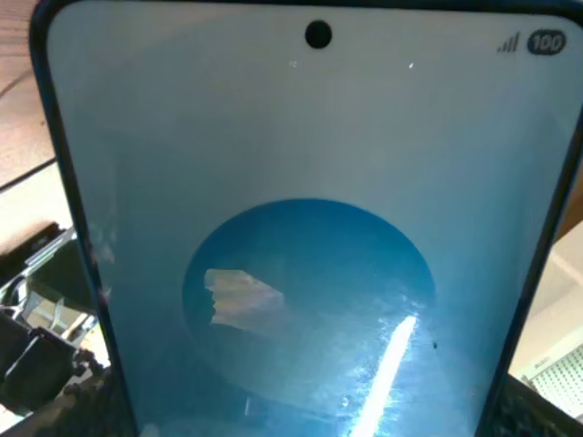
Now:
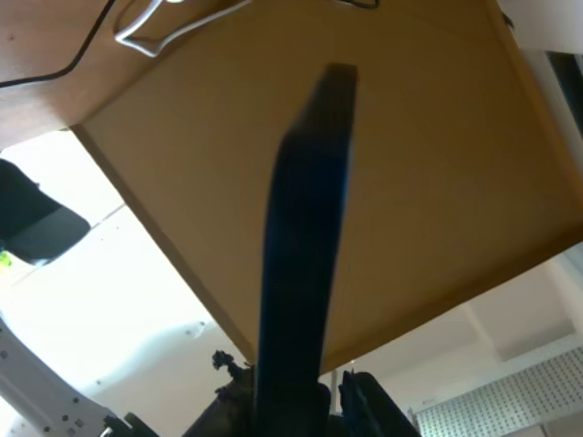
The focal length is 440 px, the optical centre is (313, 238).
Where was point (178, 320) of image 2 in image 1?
hidden
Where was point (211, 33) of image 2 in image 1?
hidden
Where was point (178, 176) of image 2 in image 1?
hidden
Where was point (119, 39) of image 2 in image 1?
hidden
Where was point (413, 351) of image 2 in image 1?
hidden
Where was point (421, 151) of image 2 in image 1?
hidden
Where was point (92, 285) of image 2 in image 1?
hidden
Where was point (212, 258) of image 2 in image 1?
hidden
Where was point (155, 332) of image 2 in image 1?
hidden
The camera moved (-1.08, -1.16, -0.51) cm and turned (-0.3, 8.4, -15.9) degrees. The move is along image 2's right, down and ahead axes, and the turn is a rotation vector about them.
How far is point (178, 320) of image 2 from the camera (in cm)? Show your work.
In image 1: hidden, so can't triangulate
Depth by eye ≈ 266.8 cm
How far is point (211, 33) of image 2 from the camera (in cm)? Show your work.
In image 1: hidden, so can't triangulate
Depth by eye ≈ 84.9 cm
